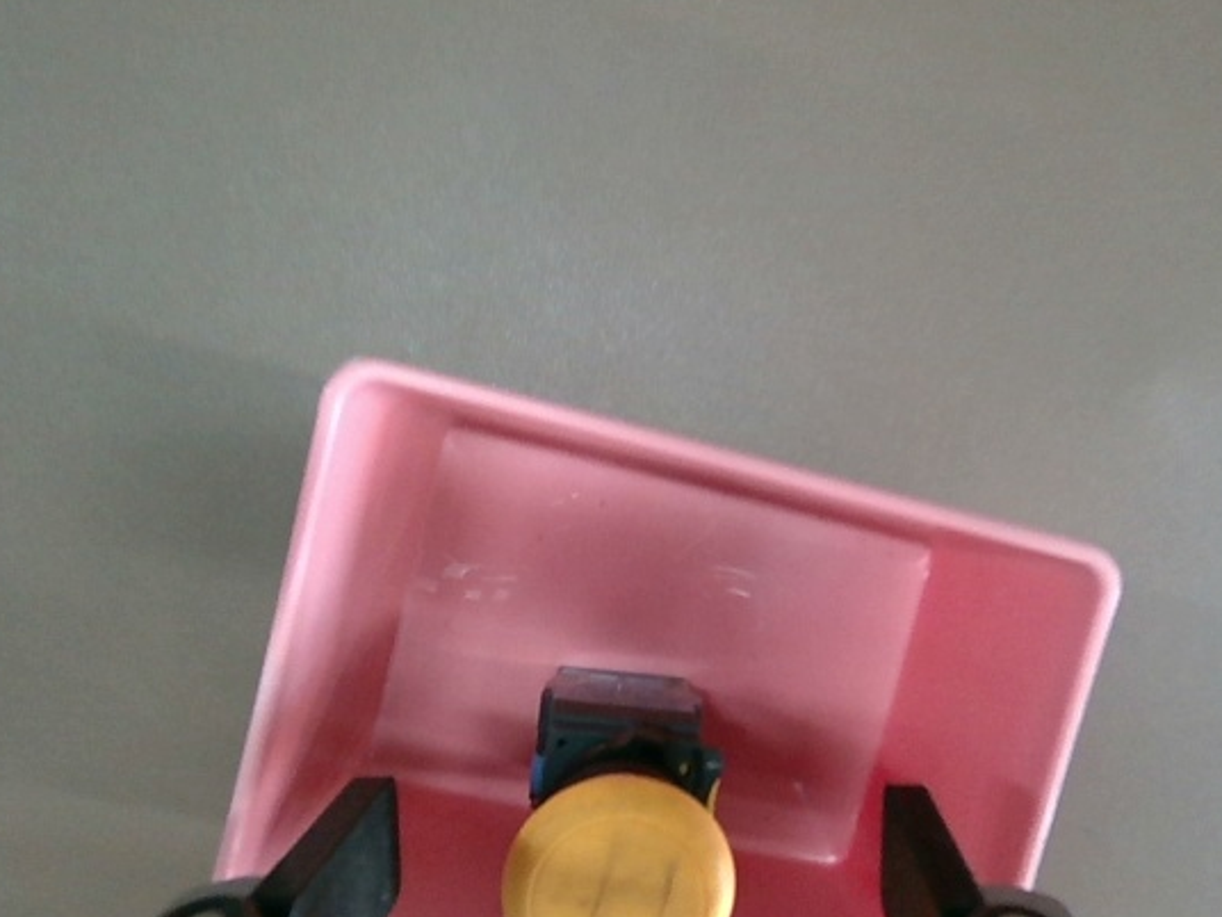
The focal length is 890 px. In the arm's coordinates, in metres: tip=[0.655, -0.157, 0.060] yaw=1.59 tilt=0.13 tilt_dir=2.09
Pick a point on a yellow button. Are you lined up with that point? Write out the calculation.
Yellow button: pixel (618, 886)
Going straight down, the gripper lands at: (647, 810)
Offset right in the picture ≈ -0.005 m
Offset up in the picture ≈ -0.004 m
Picture right, in the arm's axes = (cos(yaw), sin(yaw)) = (cos(1.59), sin(1.59)) = (-0.019, 1.000)
Picture up, in the arm's axes = (-sin(yaw), cos(yaw)) = (-1.000, -0.019)
Move = offset right × picture right + offset up × picture up = -0.005 × (-0.019, 1.000) + (-0.004) × (-1.000, -0.019) = (0.004, -0.005) m
New position = tip + move = (0.655, -0.157) + (0.004, -0.005) = (0.659, -0.162) m
Length of the move = √(0.004² + (-0.005)²) = 0.006 m
Lined up (within 0.02 m)? 0.006 < 0.02, so yes
